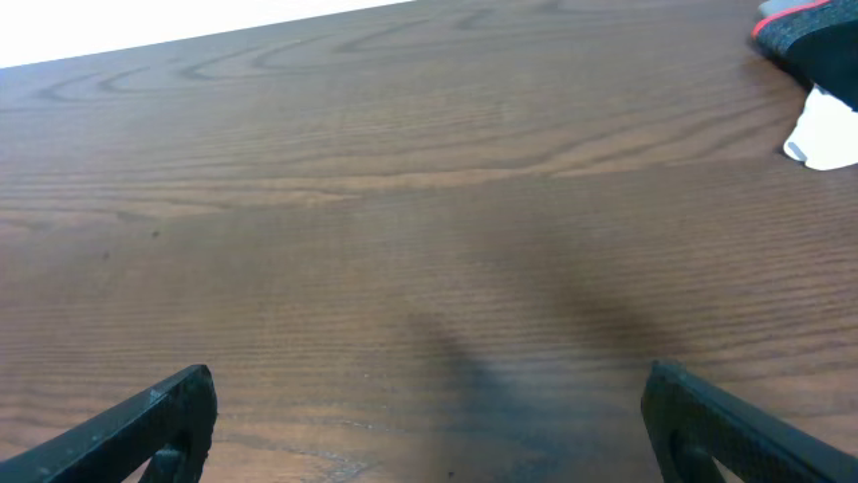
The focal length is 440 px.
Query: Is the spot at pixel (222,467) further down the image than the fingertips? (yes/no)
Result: Yes.
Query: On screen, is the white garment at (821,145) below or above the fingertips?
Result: In the shot, the white garment at (821,145) is above the fingertips.
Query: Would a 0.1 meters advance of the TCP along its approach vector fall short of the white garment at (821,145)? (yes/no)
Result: yes
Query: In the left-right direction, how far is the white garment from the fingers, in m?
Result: To be in line with the white garment, the fingertips should slide 0.251 meters to the right.
